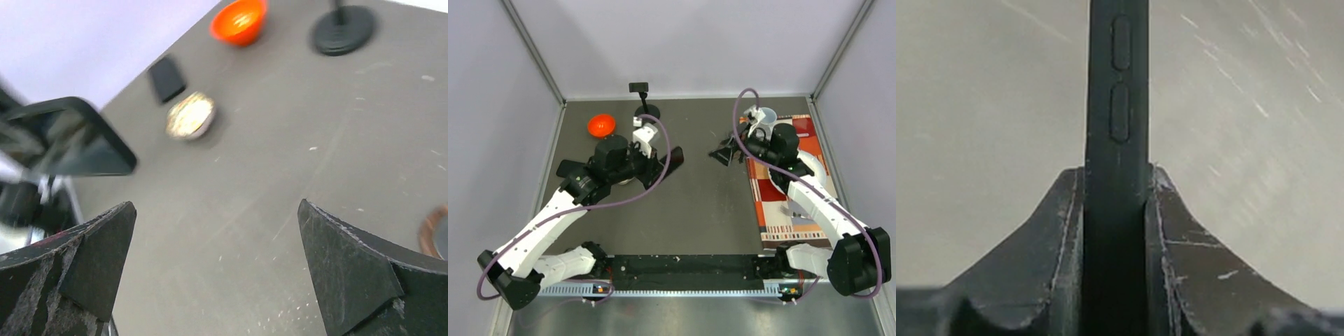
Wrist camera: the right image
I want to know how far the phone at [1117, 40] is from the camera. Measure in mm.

119mm

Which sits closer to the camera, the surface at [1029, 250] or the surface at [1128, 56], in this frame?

the surface at [1029, 250]

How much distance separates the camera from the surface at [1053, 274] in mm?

87mm

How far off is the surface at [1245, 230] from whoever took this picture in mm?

421mm

